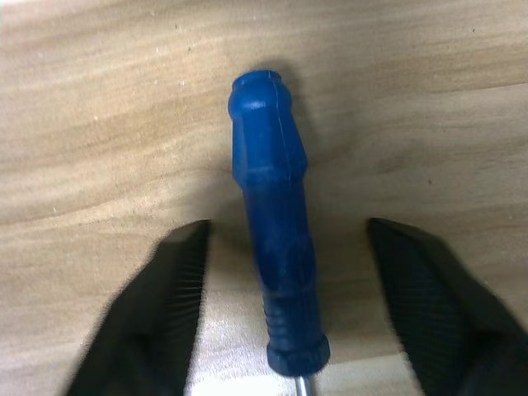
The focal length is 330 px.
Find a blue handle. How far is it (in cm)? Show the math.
Pixel: (275, 247)
Edges: (258, 70), (295, 377)
Span in the image = sqrt((295 - 258)**2 + (377 - 70)**2) = 309 px
Actual span ~ 8.9 cm
Distance = focal length * actual span / span in the image = 330 * 8.9 / 309 = 9.5 cm
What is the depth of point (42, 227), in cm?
11.1
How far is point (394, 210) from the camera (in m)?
0.10
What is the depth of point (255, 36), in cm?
10.7
